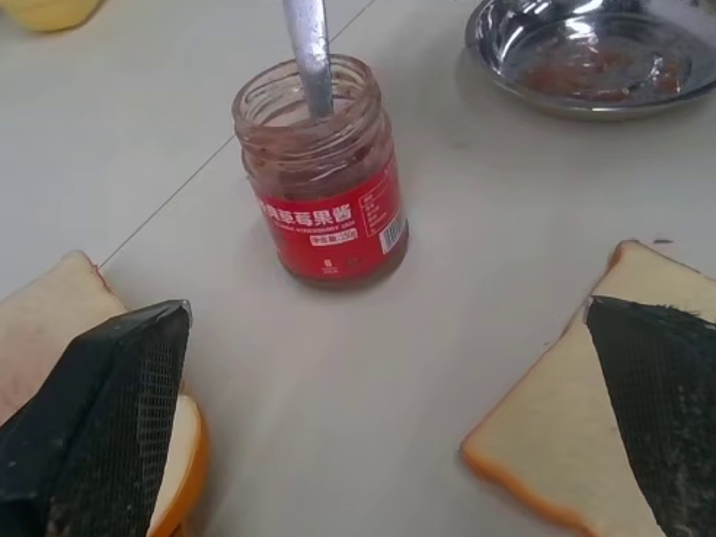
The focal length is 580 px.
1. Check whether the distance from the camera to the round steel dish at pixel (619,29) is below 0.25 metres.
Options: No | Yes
No
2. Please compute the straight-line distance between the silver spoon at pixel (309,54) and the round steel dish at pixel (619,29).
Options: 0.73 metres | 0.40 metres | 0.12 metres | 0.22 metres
0.22 metres
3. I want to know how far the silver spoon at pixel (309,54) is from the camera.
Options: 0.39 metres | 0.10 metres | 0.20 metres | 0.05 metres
0.20 metres
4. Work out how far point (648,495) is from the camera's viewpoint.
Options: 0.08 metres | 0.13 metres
0.08 metres
